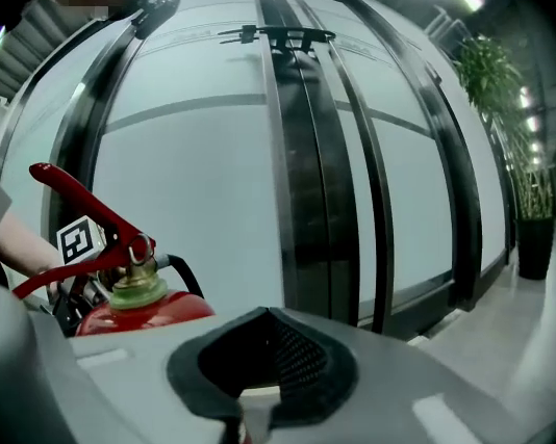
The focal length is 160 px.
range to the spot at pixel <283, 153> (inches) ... 12.2
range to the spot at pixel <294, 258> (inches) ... 11.4
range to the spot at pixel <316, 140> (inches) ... 16.3
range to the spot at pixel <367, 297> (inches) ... 15.8
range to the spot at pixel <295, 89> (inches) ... 16.7
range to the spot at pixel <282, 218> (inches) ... 11.9
